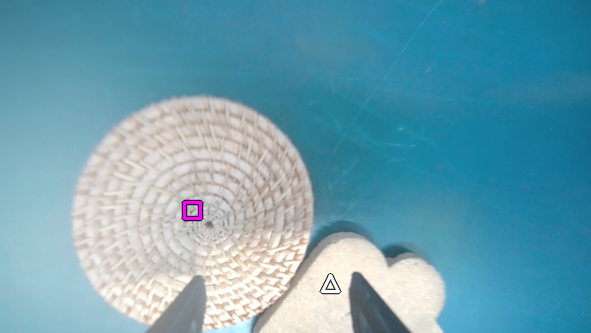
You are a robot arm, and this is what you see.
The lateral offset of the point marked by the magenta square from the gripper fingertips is 3.6 cm left.
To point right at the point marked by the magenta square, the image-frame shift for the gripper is up.
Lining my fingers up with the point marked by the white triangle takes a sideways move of 3.0 cm right.
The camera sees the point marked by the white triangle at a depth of 11.8 cm.
